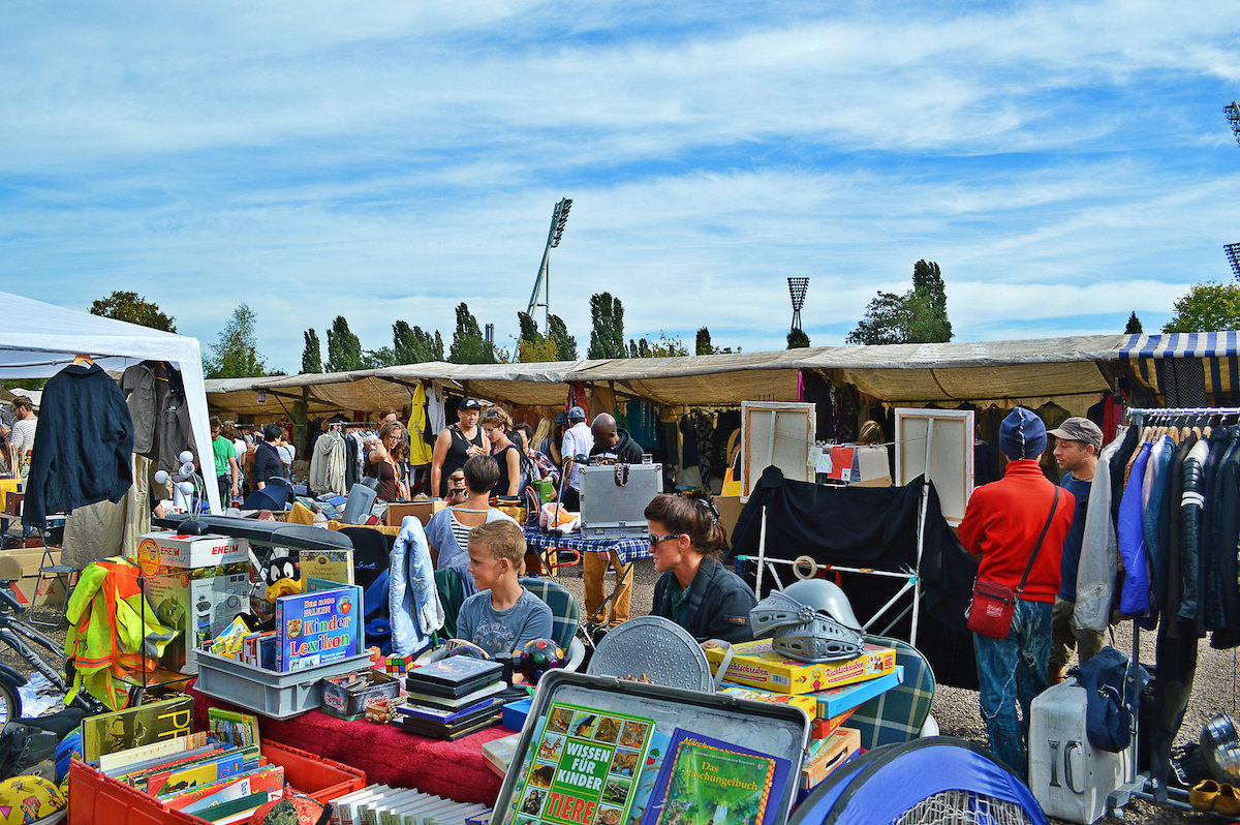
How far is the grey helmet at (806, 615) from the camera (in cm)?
232.4
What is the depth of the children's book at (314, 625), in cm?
290.8
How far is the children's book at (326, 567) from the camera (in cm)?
317.8
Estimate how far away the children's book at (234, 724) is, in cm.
291.8
